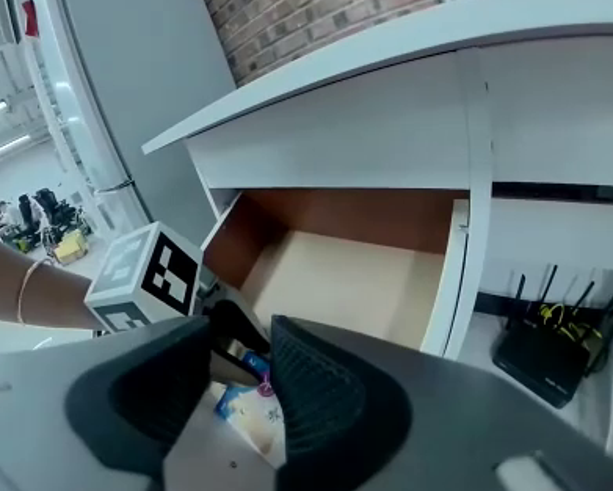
Between the surface at <168, 47> and the grey cabinet seen at <121, 77>, which is nearer the lens?
The grey cabinet seen at <121, 77>
Between the surface at <286, 115> and the surface at <145, 297>, which is nearer the lens?
The surface at <145, 297>
Between the surface at <278, 87> and the surface at <314, 13>, which is nearer the lens?
The surface at <278, 87>
Between the surface at <388, 214> and the surface at <325, 363>, which is nearer the lens?
The surface at <325, 363>
dist the surface at <286, 115> to the grey cabinet seen at <121, 77> in cm? Round it.
Around 61 centimeters
